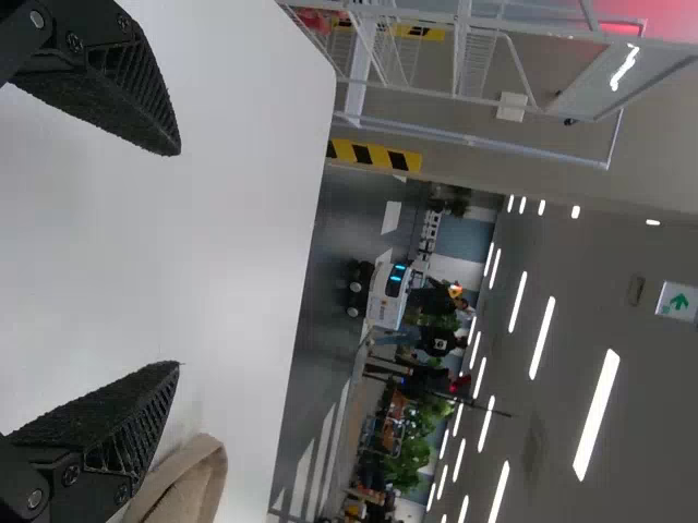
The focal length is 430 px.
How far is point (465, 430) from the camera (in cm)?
844.7
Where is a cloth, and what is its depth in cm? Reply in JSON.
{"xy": [180, 490], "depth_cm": 34.7}
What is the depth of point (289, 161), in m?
0.496
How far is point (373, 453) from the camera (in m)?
8.714
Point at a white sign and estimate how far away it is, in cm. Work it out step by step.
Pixel: (677, 304)
Edge pixels: (675, 318), (682, 285)
Span in pixels = sqrt((682 - 675)^2 + (318 - 285)^2) = 34 px
Real span: about 21.9 cm
Distance = focal length * real span / span in pixels = 430 * 21.9 / 34 = 277.0 cm
